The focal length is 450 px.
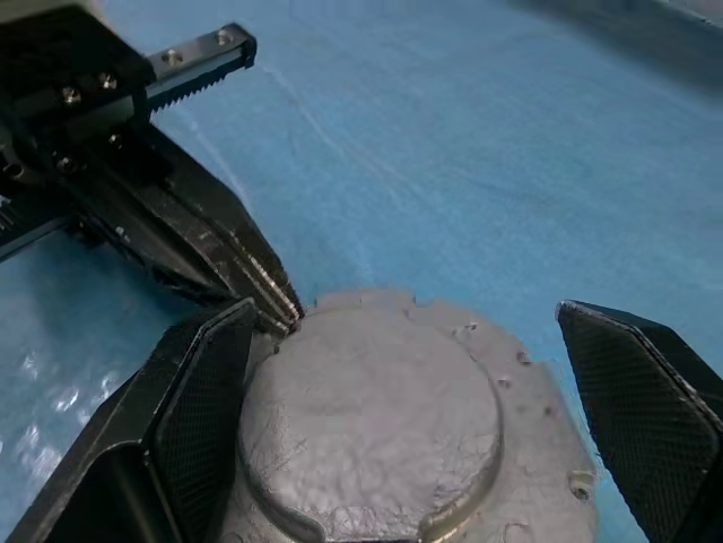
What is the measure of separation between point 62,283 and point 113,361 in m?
0.042

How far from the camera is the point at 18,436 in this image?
131 mm

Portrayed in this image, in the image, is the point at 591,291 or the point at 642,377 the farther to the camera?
the point at 591,291

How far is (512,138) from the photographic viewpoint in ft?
0.812

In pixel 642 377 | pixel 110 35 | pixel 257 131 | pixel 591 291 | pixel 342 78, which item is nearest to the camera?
pixel 642 377

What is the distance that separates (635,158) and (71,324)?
11.05 inches

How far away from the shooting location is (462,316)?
4.03 inches

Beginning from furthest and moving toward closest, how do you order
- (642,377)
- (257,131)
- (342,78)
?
(342,78), (257,131), (642,377)

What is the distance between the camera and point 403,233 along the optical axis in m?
0.195

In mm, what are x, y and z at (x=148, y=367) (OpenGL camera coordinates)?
(-33, -15, -70)

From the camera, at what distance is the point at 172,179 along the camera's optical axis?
12.4 centimetres

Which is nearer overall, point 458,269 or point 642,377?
point 642,377

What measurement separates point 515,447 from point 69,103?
0.420 feet

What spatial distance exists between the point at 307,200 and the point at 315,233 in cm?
2.1

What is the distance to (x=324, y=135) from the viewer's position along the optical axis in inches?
9.30

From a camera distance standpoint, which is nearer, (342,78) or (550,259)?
(550,259)

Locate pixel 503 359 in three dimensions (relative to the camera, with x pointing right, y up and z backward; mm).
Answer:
(32, -19, -99)

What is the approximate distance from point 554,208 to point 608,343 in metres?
0.148

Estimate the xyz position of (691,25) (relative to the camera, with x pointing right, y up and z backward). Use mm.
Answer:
(274, 205, -363)

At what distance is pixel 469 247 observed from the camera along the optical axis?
7.62 inches

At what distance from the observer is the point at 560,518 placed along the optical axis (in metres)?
0.077

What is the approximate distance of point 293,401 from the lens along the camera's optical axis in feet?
0.273
